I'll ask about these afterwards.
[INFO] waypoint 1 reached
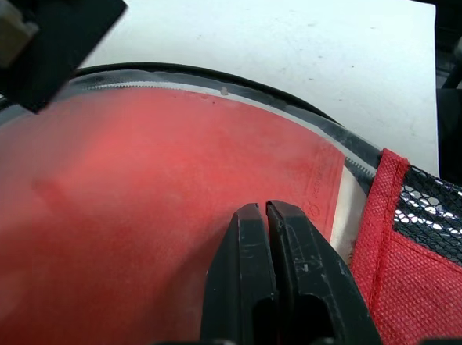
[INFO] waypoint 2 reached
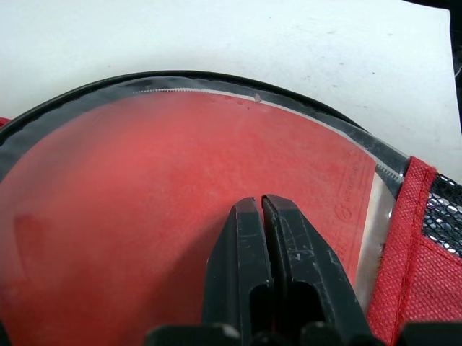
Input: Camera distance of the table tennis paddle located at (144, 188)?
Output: 11.3 centimeters.
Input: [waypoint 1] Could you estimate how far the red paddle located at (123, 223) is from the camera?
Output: 10.8 centimeters.
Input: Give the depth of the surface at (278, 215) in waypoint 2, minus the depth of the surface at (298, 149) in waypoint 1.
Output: -5.7 centimeters.
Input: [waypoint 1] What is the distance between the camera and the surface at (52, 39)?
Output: 7.8 centimeters.
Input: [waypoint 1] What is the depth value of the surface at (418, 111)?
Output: 20.4 centimeters.
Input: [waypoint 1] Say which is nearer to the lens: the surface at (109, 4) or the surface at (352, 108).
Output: The surface at (109, 4).
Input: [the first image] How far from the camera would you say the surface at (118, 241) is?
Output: 10.4 centimeters.
